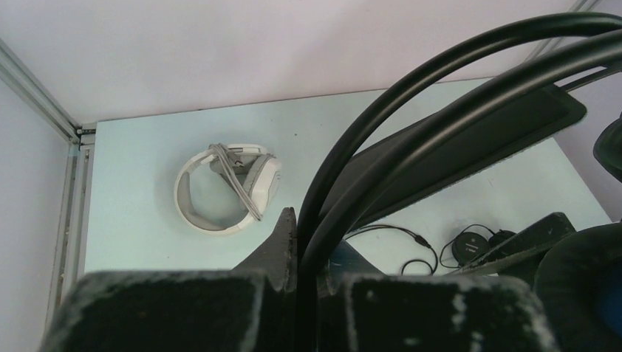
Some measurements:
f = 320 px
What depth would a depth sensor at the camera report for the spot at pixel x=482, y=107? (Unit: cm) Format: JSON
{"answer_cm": 6.7}
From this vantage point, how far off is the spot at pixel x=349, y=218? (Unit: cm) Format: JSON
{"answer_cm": 7.9}
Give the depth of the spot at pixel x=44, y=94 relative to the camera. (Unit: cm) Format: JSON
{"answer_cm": 62.3}
